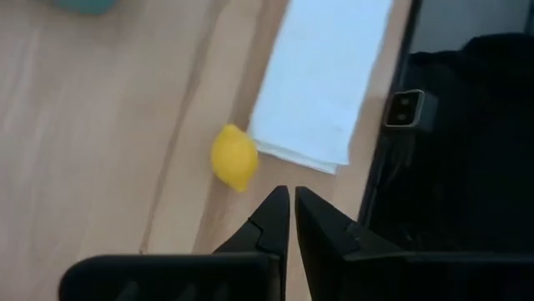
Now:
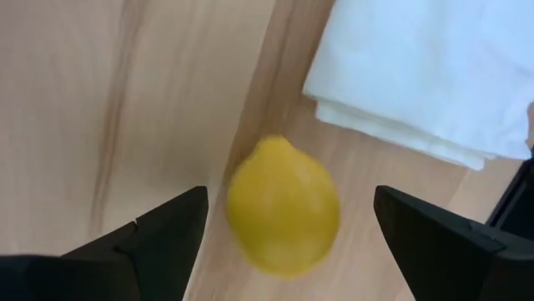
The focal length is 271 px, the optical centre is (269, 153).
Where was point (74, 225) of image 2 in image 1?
[148, 195]
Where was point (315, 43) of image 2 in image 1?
[249, 120]
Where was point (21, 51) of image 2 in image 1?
[144, 124]
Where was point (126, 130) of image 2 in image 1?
[175, 153]
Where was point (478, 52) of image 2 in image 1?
[318, 122]
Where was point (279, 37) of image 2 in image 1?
[235, 118]
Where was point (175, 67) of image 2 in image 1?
[195, 129]
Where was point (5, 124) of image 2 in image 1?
[133, 150]
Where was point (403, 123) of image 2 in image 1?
[291, 151]
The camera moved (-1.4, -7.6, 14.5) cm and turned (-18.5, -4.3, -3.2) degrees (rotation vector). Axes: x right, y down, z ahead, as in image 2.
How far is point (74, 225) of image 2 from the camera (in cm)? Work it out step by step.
Match in image 1: (148, 195)
Lens distortion: small
Corrected for the turn = (148, 195) rotated by (18.5, 4.3, 3.2) degrees = (171, 101)
Shift in y = 101 - 225 = -124 px
Pixels from centre = 101 - 153 = -52 px
Depth = (focal length · move down - pixels from centre · move ahead) / shift = (271 · (-7.6) - (-52) · 14.5) / (-124) = (-2059.6 - (-754)) / (-124) = -1305.6 / (-124) = 10.5 cm
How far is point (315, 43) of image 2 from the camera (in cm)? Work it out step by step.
Match in image 1: (249, 120)
Lens distortion: small
Corrected for the turn = (249, 120) rotated by (18.5, 4.3, 3.2) degrees = (273, 24)
Shift in x = 273 - 315 = -42 px
Pixels from centre = 273 - 269 = 4 px
Depth = (focal length · move right - pixels from centre · move ahead) / shift = (271 · (-1.4) - 4 · 14.5) / (-42) = (-379.4 - 58) / (-42) = -437.4 / (-42) = 10.4 cm
